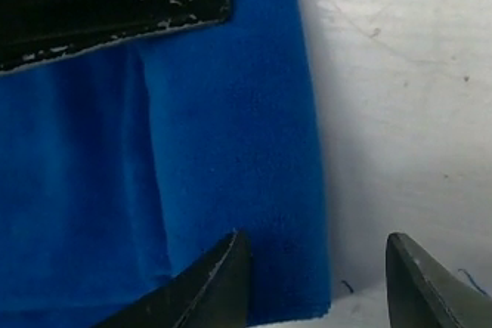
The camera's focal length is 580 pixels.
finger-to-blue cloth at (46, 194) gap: 13.0 cm
